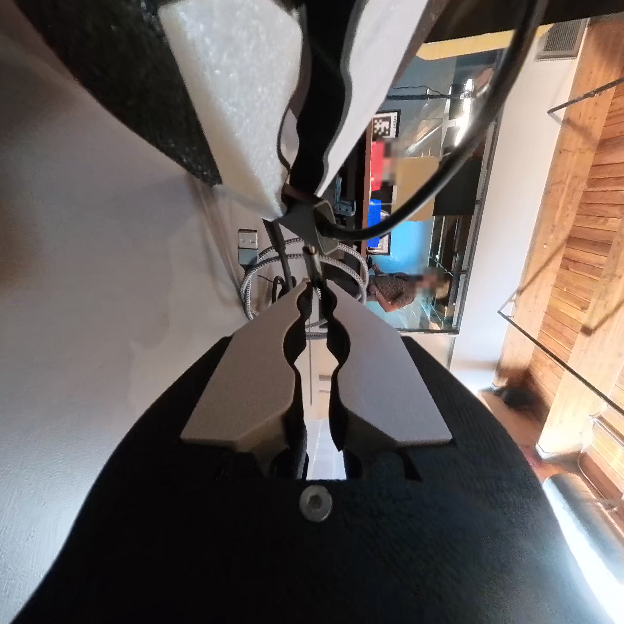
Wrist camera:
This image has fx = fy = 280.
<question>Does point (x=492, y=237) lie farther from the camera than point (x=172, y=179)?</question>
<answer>yes</answer>
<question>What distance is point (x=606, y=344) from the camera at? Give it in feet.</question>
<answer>8.6</answer>
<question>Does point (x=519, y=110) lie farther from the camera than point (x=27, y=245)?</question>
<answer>yes</answer>
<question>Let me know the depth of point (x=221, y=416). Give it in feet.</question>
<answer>0.2</answer>
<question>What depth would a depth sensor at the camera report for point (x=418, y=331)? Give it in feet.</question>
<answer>14.0</answer>
